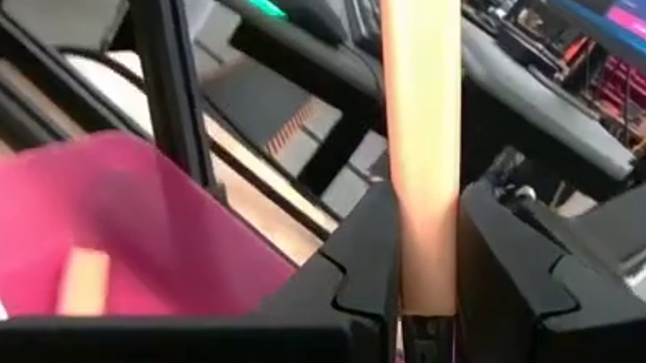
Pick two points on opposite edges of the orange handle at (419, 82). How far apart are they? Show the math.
Real span ≈ 1.4 cm
Edges: (384, 83), (460, 81)
Span in pixels = √((460 − 384)² + (83 − 81)²) = 76 px
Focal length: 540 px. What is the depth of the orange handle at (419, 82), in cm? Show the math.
Distance from the camera = focal length × real span / span in pixels = 540 × 1.4 / 76 = 9.9 cm
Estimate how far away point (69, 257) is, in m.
0.273
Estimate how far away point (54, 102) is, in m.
0.365
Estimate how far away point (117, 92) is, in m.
0.411
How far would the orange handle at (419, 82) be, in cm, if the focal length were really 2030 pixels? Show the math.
Distance from the camera = focal length × real span / span in pixels = 2030 × 1.4 / 76 = 37.4 cm
